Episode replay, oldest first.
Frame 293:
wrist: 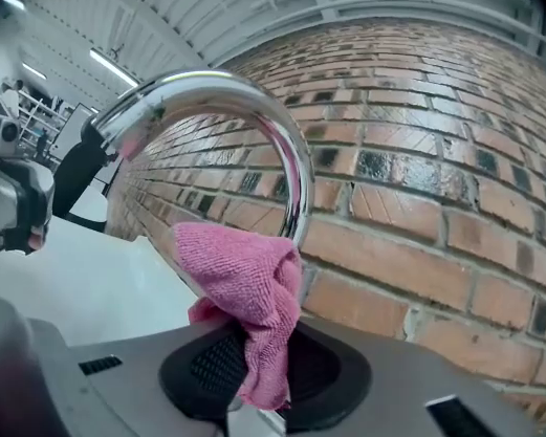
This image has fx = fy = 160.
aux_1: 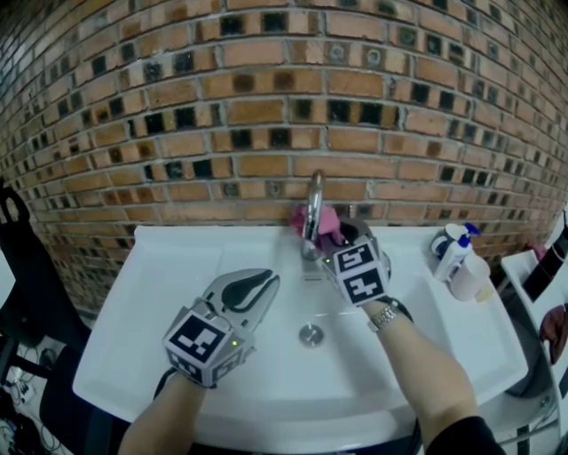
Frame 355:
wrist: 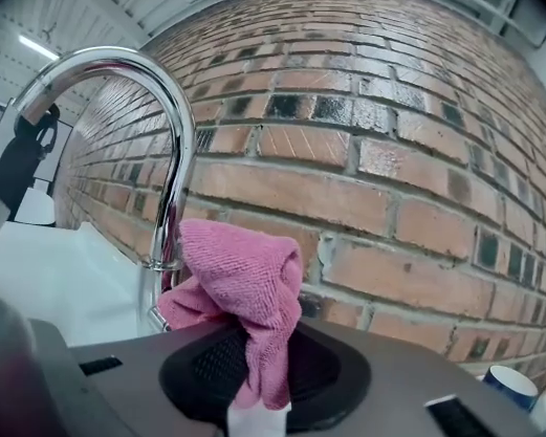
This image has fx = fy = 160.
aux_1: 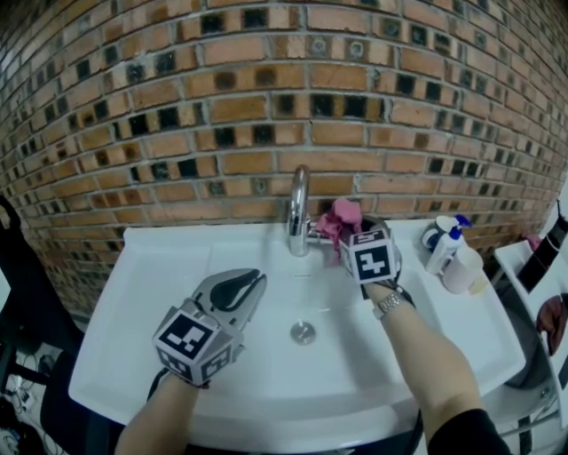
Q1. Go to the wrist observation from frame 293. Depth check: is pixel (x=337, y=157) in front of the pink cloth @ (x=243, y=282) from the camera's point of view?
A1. No

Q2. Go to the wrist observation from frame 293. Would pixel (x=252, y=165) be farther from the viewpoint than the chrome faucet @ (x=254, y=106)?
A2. Yes

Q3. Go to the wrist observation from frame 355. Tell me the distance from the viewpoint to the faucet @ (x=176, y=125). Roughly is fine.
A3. About 11 cm

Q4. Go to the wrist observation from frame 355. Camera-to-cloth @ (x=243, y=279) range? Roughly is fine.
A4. About 7 cm

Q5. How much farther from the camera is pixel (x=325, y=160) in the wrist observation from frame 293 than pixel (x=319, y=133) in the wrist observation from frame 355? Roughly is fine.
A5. 5 cm

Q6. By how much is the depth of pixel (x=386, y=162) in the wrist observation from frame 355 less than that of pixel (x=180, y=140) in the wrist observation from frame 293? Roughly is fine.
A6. 45 cm

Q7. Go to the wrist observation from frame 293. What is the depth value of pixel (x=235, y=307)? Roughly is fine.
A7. About 7 cm

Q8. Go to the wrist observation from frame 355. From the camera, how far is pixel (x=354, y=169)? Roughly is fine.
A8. About 16 cm

